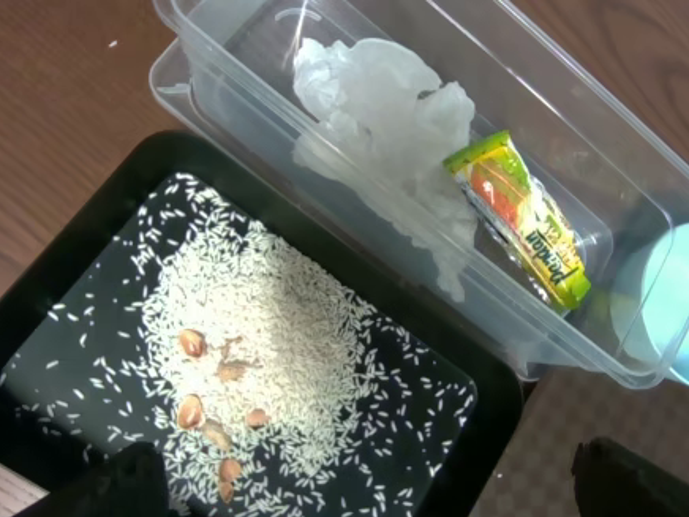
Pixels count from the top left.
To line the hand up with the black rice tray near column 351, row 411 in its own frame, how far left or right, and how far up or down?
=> left by 0.9 centimetres and down by 14.2 centimetres
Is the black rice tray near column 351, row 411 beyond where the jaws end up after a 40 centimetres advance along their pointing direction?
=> nope
